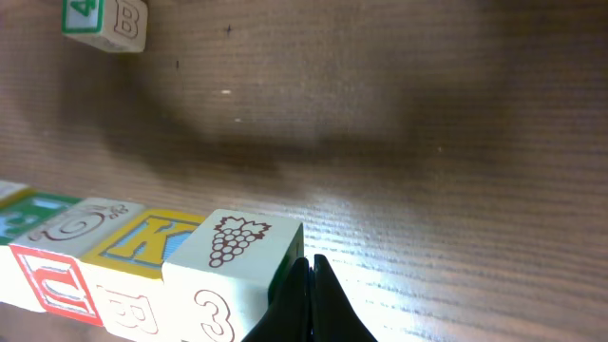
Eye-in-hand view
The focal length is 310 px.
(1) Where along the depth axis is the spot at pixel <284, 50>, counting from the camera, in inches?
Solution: 6.4 in.
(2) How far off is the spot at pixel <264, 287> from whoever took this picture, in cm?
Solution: 7.6 cm.
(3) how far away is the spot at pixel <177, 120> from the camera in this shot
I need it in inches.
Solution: 7.2 in.
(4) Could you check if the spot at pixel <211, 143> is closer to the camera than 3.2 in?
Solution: Nope.
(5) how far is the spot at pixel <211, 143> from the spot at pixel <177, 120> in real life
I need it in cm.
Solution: 2.7 cm.
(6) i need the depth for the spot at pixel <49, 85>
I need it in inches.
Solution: 8.3 in.
